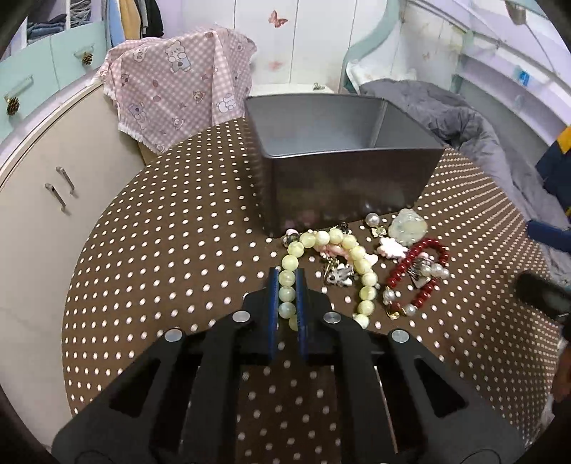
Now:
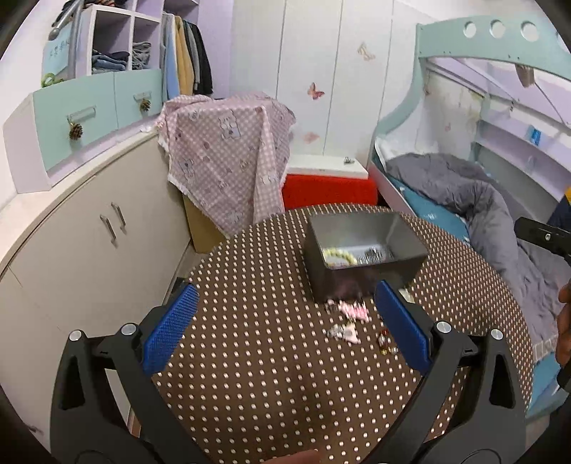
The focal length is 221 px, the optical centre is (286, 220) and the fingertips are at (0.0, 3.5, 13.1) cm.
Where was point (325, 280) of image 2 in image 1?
[273, 187]
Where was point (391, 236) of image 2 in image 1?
[378, 134]
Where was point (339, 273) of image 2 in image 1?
[295, 174]
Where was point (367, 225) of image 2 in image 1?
[340, 117]
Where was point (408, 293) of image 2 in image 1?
[414, 216]
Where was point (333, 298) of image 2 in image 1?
[295, 226]
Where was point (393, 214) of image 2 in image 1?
[379, 101]
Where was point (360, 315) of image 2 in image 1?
[344, 251]
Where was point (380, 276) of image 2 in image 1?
[370, 187]
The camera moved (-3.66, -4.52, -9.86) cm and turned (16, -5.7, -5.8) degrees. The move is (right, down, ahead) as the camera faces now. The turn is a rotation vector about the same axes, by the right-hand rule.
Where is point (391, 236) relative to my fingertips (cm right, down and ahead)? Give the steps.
In image 1: (378, 134)
Lens distortion: too large to triangulate
Estimated depth ≈ 31.5 cm
Right of the camera ≈ 16.2 cm
Down from the camera ≈ 2.4 cm
From the fingertips = (right, down, depth) - fingertips = (16.2, 2.4, 31.5) - (0.0, 3.5, 13.1) = (16.2, -1.1, 18.4) cm
Between the fingers? no
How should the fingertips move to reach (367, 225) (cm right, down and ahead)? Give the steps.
In image 1: (340, 117)
Lens distortion: too large to triangulate
Estimated depth ≈ 30.5 cm
Right of the camera ≈ 11.6 cm
Down from the camera ≈ 0.7 cm
From the fingertips = (right, down, depth) - fingertips = (11.6, 0.7, 30.5) - (0.0, 3.5, 13.1) = (11.6, -2.8, 17.4) cm
Between the fingers? no
